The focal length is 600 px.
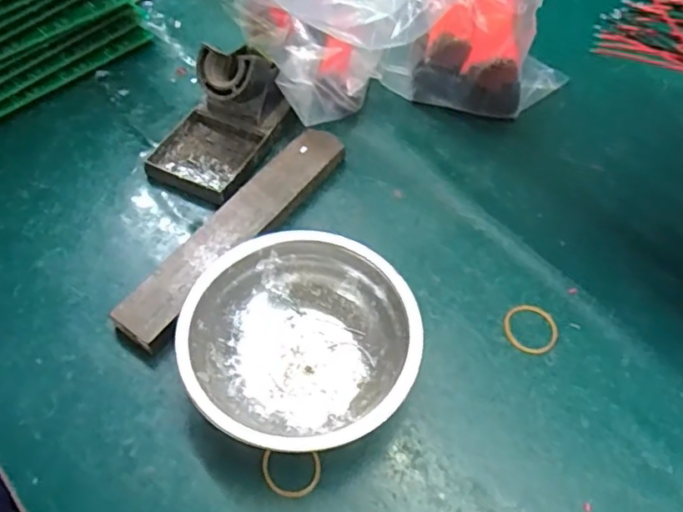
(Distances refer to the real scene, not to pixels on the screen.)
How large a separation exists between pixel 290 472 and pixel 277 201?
0.176m

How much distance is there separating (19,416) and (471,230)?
0.987 ft

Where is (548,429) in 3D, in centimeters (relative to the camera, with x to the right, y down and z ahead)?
(11.1, 9.3, 33.3)

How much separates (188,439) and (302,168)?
0.197 metres

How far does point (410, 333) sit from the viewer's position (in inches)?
12.57

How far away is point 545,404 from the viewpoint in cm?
34.1

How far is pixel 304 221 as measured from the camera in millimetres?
408

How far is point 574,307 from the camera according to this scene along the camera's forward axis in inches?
14.81

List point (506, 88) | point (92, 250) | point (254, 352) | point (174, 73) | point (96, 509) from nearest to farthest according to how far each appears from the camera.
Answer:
point (96, 509) < point (254, 352) < point (92, 250) < point (506, 88) < point (174, 73)

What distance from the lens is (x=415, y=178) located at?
1.430ft

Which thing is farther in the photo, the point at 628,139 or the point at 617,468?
the point at 628,139

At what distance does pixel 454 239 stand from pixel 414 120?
120 millimetres

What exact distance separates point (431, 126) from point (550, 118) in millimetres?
89

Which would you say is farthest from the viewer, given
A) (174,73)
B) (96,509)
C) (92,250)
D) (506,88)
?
(174,73)

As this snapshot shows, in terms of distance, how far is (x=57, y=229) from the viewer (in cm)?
40.2

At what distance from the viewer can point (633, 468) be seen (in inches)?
12.74

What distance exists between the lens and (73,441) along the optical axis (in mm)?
318

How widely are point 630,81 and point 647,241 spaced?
0.153 m

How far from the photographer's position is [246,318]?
1.168 feet

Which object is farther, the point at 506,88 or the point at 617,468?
the point at 506,88

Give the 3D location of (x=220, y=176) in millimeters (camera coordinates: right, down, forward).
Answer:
(-87, -57, 424)

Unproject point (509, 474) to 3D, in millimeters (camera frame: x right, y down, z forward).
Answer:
(86, 113, 318)

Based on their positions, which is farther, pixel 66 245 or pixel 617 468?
pixel 66 245
